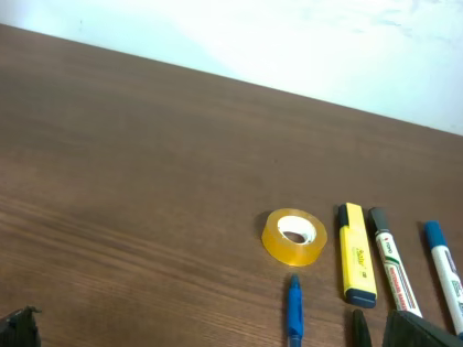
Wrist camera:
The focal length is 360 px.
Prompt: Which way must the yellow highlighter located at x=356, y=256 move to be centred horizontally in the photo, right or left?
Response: left

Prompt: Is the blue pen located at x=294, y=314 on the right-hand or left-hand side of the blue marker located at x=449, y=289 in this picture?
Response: left

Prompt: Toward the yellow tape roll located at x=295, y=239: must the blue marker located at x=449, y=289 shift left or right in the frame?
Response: left

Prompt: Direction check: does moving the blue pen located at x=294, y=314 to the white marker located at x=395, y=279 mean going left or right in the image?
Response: right

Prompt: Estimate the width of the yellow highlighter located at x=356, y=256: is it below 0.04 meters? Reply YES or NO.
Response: YES.

